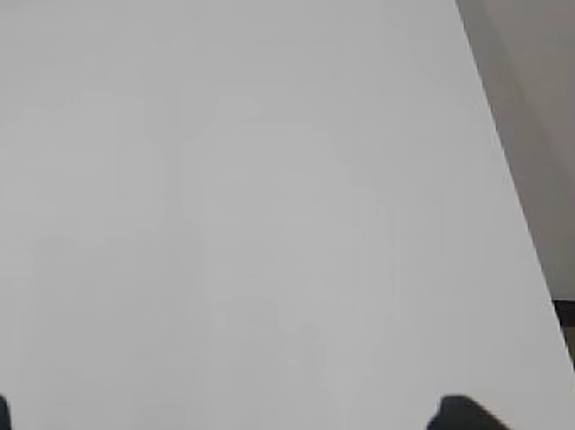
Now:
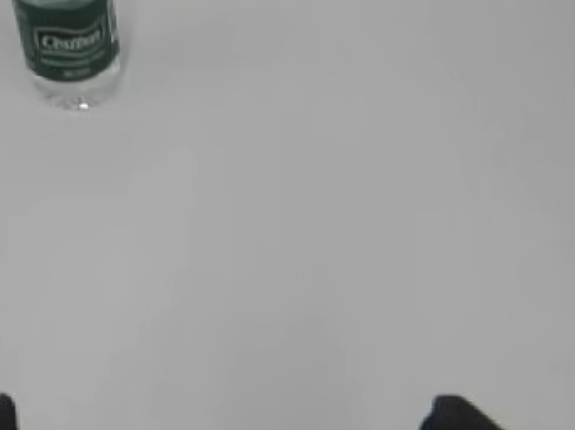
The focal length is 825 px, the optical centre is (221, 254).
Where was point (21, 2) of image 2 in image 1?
out of view
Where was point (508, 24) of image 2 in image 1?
out of view
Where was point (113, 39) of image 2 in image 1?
out of view
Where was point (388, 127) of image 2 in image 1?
[240, 40]
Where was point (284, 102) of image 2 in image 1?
[134, 14]
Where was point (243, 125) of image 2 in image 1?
[92, 35]
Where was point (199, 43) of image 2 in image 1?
out of view
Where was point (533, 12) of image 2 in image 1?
out of view
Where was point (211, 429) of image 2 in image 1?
[58, 325]
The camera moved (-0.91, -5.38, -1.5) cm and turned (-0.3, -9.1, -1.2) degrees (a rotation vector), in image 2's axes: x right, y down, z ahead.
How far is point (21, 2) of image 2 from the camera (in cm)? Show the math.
In image 1: out of view, so can't triangulate
Depth ≈ 46.7 cm
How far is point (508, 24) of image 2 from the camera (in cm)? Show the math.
In image 1: out of view, so can't triangulate
Depth ≈ 57.7 cm
